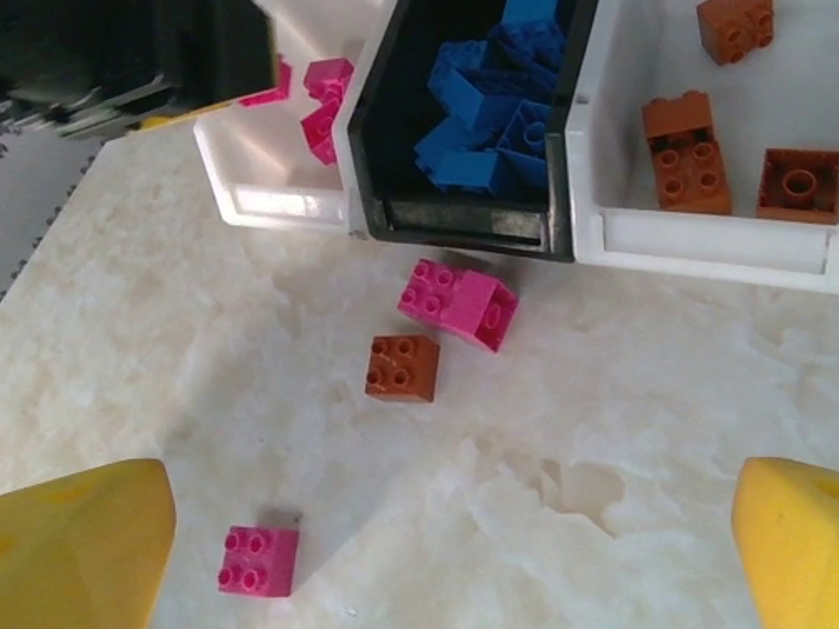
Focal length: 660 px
Quick one: is the gripper right or left of the pink brick seen at [259, 554] in the frame?
right
Are the gripper's fingertips right or left of the blue brick seen at [474, 171] from this viewpoint?
left
Up or down in the image: which way must the pink brick seen at [259, 554] move to reach the blue brick seen at [474, 171]?
up
Is it true that advancing the gripper 0.08 m would make its fingertips overshoot the pink brick seen at [259, 554]? Reply YES or NO.
NO
